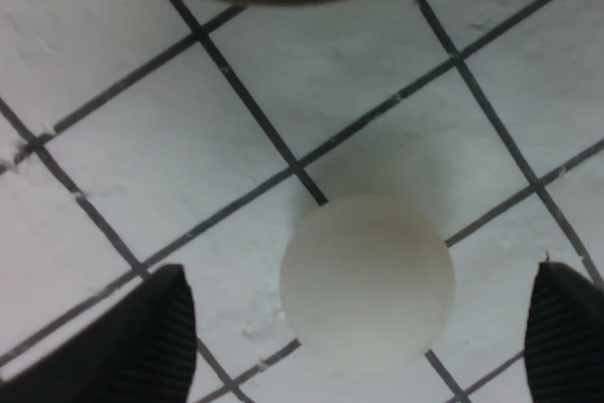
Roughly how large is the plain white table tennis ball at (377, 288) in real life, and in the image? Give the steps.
Actual span ≈ 3.7 cm
Endpoints: (292, 240), (443, 326)
Apparent span = √((443 - 292)² + (326 - 240)²) = 174 px
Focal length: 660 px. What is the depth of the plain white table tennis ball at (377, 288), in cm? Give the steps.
Depth = focal length · actual span / apparent span = 660 · 3.7 / 174 = 14.0 cm
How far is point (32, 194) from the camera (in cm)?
15.7
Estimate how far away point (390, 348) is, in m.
0.141
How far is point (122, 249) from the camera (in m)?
0.162
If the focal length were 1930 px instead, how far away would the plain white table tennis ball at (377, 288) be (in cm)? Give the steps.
Depth = focal length · actual span / apparent span = 1930 · 3.7 / 174 = 41.0 cm
